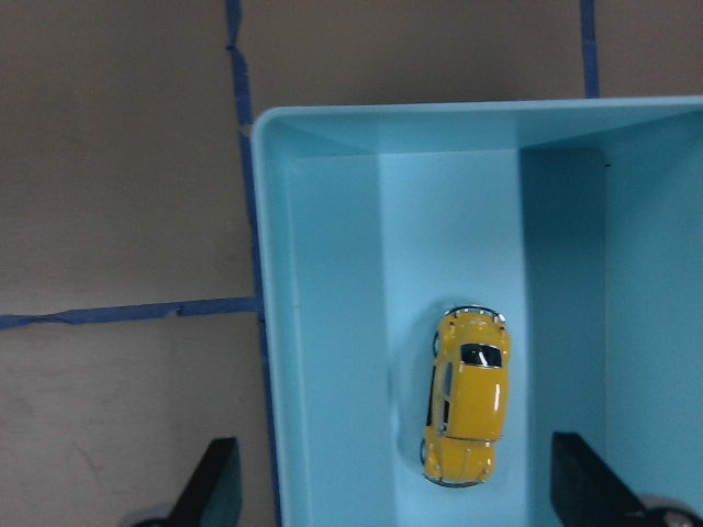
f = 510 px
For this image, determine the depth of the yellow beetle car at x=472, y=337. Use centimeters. 33
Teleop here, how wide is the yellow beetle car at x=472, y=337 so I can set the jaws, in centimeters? 5
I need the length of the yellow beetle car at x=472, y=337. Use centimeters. 12
